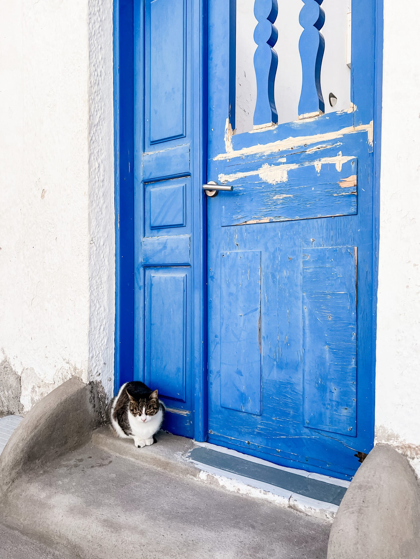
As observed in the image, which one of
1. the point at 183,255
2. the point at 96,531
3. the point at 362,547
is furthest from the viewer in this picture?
the point at 183,255

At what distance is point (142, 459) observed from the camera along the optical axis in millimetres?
2064

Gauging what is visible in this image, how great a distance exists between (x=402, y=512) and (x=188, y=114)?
1.96 meters

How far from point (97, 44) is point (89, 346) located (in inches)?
65.5

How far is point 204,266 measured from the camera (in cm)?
219

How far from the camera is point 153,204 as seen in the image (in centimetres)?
242

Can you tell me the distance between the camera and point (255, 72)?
203cm

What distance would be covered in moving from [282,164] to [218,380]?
110 cm

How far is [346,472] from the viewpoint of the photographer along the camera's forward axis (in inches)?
69.4

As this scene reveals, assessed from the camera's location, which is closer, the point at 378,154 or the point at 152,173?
the point at 378,154

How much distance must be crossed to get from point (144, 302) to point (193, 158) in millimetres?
856

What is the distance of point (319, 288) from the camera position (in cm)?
183

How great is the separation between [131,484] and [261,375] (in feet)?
2.48

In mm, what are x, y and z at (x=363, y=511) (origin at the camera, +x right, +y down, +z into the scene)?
(431, 652, 1195)

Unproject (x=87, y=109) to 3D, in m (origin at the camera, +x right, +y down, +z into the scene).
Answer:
(-0.67, -0.93, 2.33)

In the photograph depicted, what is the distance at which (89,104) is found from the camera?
234 centimetres

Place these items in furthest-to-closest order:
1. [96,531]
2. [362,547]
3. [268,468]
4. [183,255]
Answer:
[183,255]
[268,468]
[96,531]
[362,547]

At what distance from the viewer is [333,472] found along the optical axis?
1.80 m

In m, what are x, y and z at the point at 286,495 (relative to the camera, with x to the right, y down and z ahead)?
(0.29, 0.84, 1.65)

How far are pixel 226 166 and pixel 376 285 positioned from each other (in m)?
0.94

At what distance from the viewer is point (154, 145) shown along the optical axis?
242cm

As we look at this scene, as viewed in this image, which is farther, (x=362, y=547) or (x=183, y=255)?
(x=183, y=255)

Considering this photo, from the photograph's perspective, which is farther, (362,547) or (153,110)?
(153,110)
